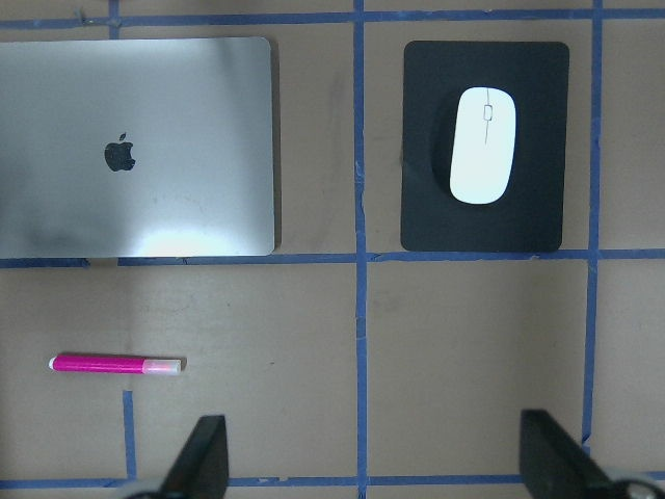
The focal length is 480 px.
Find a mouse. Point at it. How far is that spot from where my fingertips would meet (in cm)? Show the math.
Where the fingertips would meet: at (370, 423), depth ≈ 16.0 cm
Mouse: at (483, 143), depth ≈ 46.8 cm
Forward = object depth - fingertip depth = 46.8 - 16.0 = 30.8 cm
Right of the fingertips ≈ 13.2 cm
Down from the fingertips ≈ -16.0 cm
Distance = √(forward² + right² + down²) = √(30.8² + 13.2² + (-16.0)²) = 37.1 cm
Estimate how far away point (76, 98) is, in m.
0.478
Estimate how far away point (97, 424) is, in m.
0.515
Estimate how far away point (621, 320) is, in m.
0.507
